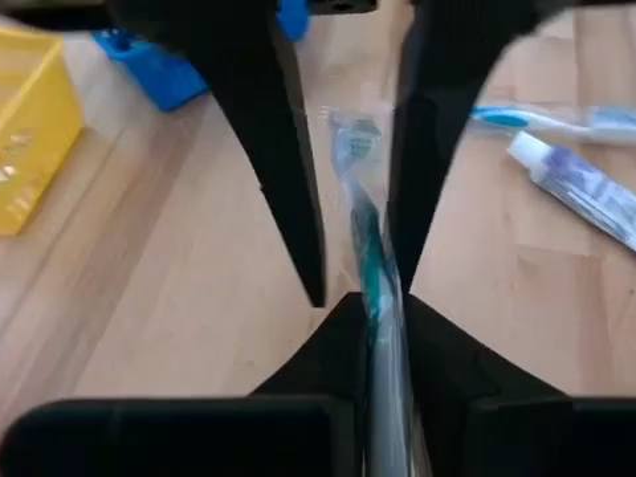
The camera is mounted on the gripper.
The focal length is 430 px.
The z-distance from the camera to the surface at 362,85 is thirty centimetres.
The z-distance from the camera to the surface at 232,157 is twenty-seven centimetres.
Along the camera's viewing axis, the surface at 85,178 is twenty-seven centimetres out.
